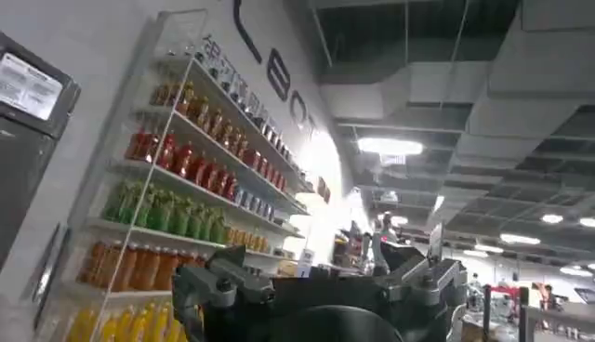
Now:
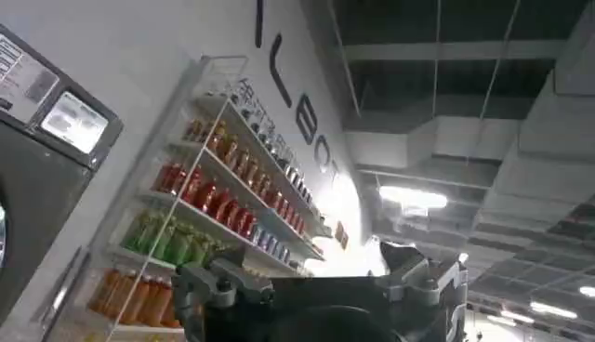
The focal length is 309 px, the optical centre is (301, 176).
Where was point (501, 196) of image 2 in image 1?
[473, 138]
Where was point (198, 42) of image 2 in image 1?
out of view
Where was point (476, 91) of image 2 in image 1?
[447, 34]
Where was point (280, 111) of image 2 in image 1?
[250, 67]
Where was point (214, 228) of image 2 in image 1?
[195, 192]
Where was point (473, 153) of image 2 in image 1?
[446, 98]
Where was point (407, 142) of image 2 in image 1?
[382, 92]
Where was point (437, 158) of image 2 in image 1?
[412, 106]
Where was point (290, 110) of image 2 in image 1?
[261, 66]
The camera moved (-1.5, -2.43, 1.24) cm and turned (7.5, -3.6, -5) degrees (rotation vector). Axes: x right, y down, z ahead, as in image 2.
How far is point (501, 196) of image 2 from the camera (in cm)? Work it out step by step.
Same point in image 1: (473, 138)
Lens distortion: small
With the camera's turn undone = (473, 138) rotated by (-7.5, 3.6, 5) degrees = (500, 194)
Disparity in y = 194 − 196 = -2 px, too small to triangulate
Estimated depth ≈ 478.8 cm
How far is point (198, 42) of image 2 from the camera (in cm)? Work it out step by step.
Same point in image 1: out of view, so can't triangulate
Estimated depth ≈ 198.2 cm
